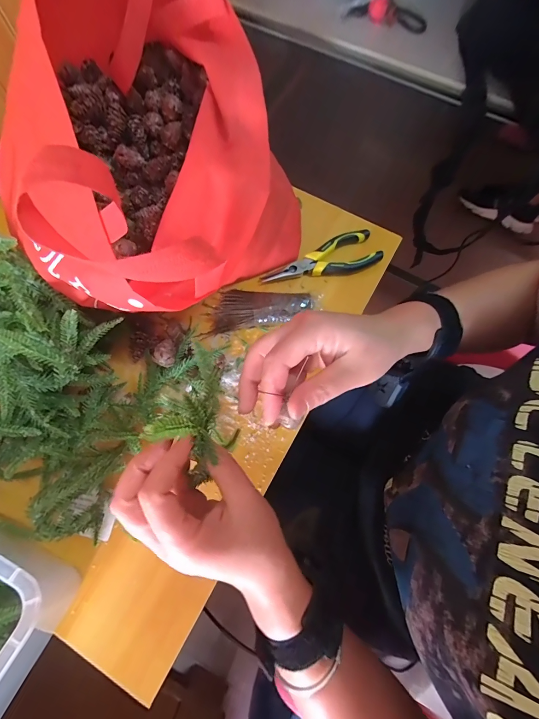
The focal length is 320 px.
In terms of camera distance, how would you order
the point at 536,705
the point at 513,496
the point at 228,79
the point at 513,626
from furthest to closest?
the point at 228,79, the point at 513,496, the point at 513,626, the point at 536,705

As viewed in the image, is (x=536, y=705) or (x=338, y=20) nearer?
(x=536, y=705)

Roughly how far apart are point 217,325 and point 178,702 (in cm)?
70.8

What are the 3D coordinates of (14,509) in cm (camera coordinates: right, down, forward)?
(-27.8, 16.3, 34.7)

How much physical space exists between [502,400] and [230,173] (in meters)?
0.289

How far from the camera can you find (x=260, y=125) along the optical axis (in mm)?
324

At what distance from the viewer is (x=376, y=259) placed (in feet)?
1.393

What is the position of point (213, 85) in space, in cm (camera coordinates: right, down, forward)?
(-5.6, -27.4, 31.9)

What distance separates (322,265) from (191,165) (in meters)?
0.198

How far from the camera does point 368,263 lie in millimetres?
425

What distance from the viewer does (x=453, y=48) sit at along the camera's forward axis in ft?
1.583

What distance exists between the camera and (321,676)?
0.206 metres

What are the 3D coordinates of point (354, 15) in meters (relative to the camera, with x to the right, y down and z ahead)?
(0.129, -0.521, 0.483)

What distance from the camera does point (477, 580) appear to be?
0.179 meters

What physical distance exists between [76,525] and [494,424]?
1.225ft

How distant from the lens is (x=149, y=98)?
1.235ft

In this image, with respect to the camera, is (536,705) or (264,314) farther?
(264,314)

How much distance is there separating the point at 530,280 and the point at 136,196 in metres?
0.421

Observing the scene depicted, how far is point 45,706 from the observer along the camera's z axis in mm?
464

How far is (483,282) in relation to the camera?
0.968ft

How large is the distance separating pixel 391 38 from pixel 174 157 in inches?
17.02

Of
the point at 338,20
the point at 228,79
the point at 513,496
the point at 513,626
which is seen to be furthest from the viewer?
the point at 338,20

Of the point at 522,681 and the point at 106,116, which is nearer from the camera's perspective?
the point at 522,681
